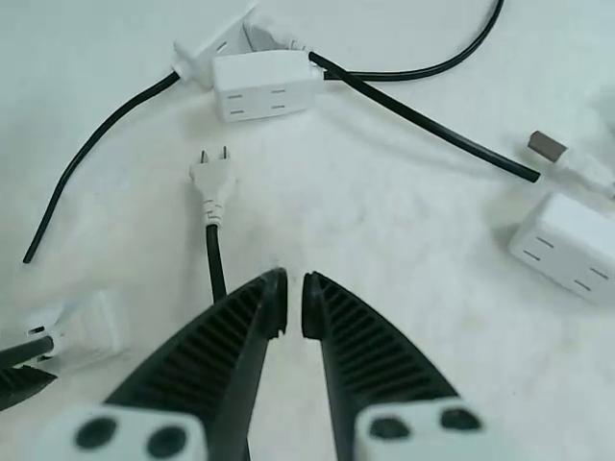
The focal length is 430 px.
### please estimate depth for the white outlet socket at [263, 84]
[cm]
21.0 cm

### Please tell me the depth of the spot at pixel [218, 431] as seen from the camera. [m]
0.079 m

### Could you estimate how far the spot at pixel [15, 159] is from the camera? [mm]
237 mm

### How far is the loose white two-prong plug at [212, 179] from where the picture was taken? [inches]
8.5 in

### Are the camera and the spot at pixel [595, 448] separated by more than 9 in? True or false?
False

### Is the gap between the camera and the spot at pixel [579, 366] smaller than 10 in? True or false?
True

